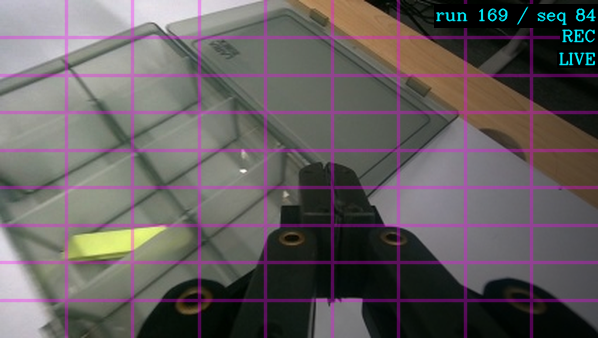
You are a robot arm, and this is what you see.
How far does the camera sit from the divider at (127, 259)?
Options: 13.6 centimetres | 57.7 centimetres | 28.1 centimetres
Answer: 13.6 centimetres
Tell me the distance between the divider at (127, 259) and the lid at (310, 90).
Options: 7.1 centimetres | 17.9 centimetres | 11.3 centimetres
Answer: 17.9 centimetres
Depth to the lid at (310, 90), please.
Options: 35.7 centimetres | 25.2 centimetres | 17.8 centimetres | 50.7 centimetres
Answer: 25.2 centimetres
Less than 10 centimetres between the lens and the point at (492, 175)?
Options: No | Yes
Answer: No
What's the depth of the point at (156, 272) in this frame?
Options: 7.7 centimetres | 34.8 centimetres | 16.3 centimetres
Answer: 16.3 centimetres
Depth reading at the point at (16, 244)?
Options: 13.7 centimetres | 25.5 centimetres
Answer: 13.7 centimetres
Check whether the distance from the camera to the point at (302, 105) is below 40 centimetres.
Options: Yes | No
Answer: Yes
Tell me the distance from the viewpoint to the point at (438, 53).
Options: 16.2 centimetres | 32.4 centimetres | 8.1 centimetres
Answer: 32.4 centimetres
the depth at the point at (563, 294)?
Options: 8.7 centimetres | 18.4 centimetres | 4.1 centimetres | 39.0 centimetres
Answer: 18.4 centimetres
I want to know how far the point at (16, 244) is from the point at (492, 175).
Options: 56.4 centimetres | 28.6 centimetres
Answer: 28.6 centimetres
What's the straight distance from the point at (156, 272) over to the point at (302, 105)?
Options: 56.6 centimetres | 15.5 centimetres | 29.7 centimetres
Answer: 15.5 centimetres
